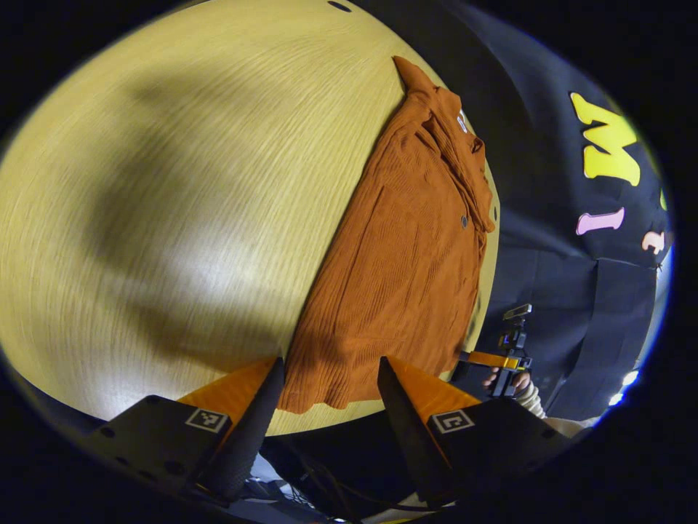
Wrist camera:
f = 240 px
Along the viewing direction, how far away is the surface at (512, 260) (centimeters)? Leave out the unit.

101.3

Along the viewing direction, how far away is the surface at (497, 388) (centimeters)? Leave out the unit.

38.4

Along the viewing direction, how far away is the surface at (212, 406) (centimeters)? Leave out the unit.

6.9

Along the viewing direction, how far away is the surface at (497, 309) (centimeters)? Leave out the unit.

101.0

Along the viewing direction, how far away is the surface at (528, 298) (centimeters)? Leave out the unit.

92.2

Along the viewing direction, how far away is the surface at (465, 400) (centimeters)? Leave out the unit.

8.2

